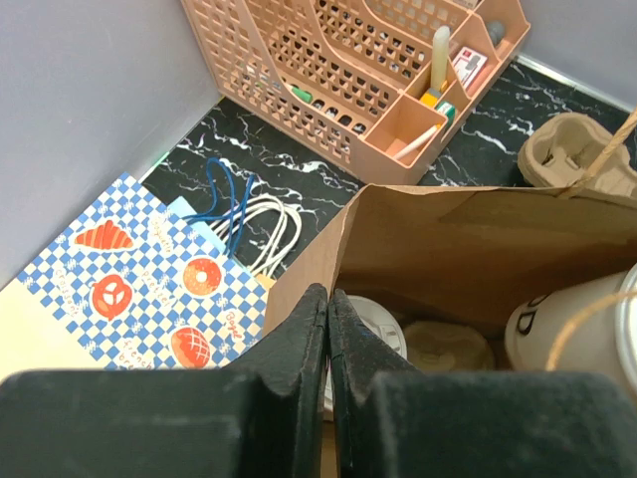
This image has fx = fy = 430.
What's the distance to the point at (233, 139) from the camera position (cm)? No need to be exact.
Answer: About 60 cm
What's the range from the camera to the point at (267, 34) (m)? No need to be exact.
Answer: About 0.64 m
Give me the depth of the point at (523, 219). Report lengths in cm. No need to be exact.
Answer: About 21 cm
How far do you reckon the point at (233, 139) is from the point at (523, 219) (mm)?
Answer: About 467 mm
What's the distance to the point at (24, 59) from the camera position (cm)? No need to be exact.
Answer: About 40 cm
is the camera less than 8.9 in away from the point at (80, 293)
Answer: No
